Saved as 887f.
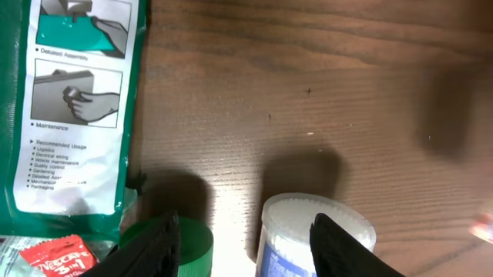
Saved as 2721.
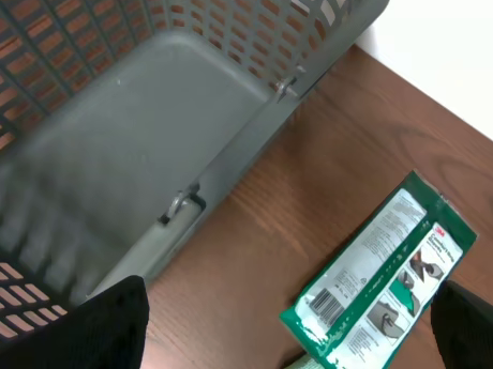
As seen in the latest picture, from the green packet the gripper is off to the left.
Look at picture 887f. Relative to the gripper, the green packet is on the left.
